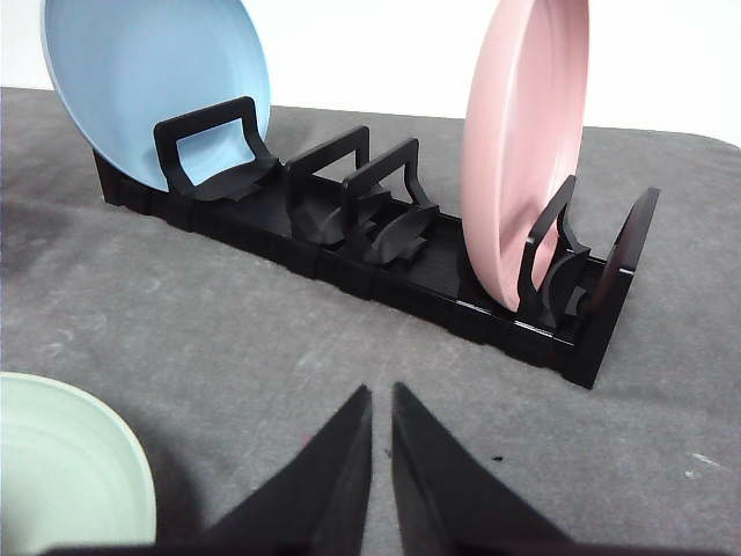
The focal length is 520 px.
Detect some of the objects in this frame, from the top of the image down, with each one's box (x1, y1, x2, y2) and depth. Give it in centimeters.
1. light blue plate: [42, 0, 270, 191], 39.8 cm
2. pink plate: [461, 0, 589, 310], 34.3 cm
3. black dish rack: [95, 97, 659, 388], 38.3 cm
4. light green plate: [0, 373, 156, 556], 22.0 cm

